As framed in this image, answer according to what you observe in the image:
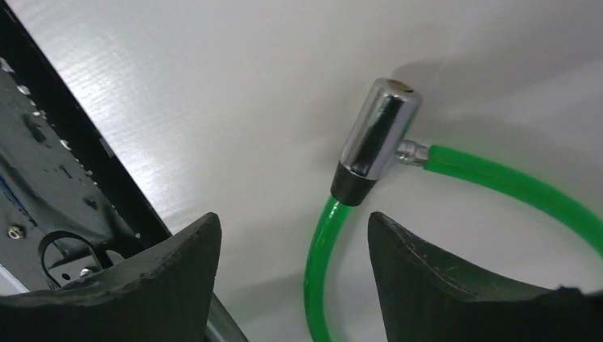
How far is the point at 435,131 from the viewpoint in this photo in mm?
161

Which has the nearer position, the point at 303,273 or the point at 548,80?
the point at 548,80

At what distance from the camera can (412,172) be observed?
0.17 m

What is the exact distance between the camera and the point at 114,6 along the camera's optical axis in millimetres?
154

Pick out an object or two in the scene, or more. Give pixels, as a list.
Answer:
- green cable [320,256]

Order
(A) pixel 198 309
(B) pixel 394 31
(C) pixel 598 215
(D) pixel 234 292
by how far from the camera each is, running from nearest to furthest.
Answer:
(A) pixel 198 309 < (B) pixel 394 31 < (C) pixel 598 215 < (D) pixel 234 292

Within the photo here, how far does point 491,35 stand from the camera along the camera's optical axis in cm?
14.0

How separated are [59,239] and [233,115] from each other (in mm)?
150

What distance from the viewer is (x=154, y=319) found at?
79mm

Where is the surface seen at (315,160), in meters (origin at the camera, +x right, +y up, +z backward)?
(0.007, 0.005, -0.176)

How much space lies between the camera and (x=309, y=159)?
176 mm

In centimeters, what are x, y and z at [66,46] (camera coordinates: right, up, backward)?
(-11.4, 6.0, -16.5)

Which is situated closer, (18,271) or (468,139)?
(468,139)

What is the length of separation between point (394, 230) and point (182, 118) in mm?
119

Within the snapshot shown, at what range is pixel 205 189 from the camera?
194mm

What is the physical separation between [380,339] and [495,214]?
0.12 m

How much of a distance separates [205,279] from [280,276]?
0.10m

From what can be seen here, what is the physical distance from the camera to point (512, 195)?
161 mm
